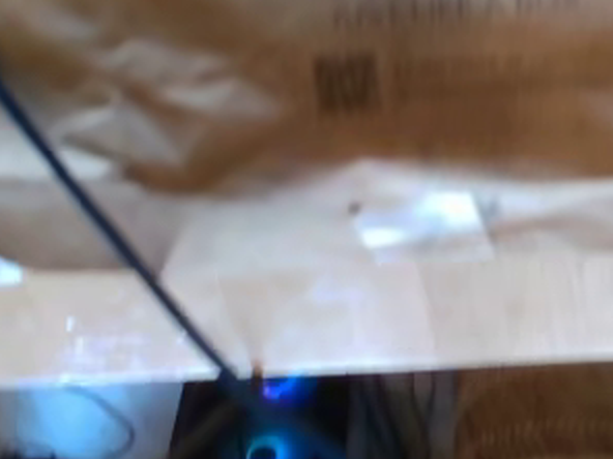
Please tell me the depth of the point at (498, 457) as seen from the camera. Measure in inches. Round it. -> 63
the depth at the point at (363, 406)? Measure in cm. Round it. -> 204
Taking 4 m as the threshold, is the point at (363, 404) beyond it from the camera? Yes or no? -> no
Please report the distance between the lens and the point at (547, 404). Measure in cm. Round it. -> 163
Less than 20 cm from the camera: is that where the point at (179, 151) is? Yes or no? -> no
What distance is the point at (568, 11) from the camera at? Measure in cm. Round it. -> 43
